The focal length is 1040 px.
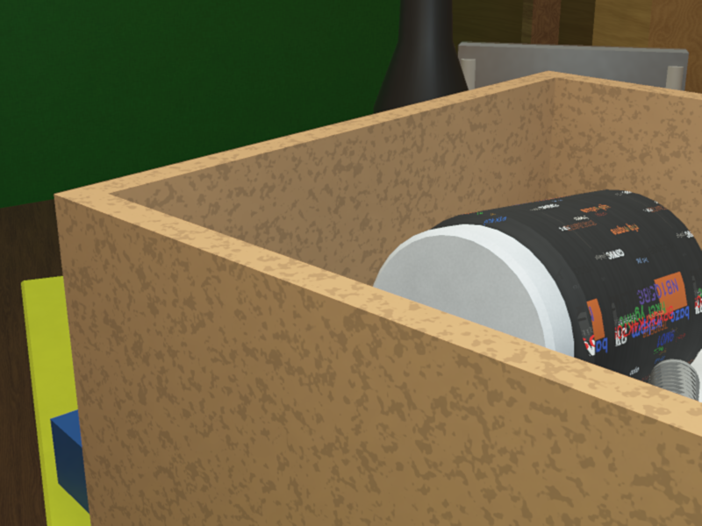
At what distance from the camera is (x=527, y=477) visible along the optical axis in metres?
0.24

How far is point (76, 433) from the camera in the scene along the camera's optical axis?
1.540ft

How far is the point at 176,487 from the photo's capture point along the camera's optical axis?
0.35m

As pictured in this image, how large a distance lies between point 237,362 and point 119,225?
0.204 feet

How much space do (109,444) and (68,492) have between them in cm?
12.7

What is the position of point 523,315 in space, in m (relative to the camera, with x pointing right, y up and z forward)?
(0.053, -0.016, 0.323)

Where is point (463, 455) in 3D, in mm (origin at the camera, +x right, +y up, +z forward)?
(27, -46, 251)

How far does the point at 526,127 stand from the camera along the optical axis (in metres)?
0.53

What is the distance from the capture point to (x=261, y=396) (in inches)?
11.88

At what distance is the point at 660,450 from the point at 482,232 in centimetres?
13.4

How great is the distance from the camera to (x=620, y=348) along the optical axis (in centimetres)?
34.3

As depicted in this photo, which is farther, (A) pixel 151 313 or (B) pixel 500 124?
(B) pixel 500 124

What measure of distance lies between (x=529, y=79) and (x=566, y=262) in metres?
0.22

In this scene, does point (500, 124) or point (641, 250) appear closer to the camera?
point (641, 250)

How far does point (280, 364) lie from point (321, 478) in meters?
0.03

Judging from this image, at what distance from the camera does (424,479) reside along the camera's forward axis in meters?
0.26

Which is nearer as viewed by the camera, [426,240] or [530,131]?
[426,240]

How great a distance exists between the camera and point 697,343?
1.293ft

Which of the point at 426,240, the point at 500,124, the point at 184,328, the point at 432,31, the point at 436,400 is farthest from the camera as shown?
the point at 432,31

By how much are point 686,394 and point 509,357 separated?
10.6cm

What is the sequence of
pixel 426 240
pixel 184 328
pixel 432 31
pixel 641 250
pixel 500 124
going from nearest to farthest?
pixel 184 328, pixel 426 240, pixel 641 250, pixel 500 124, pixel 432 31

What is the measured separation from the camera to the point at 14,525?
1.98 m

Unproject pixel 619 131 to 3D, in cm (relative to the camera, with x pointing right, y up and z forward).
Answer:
(13.4, 6.6, 52.2)
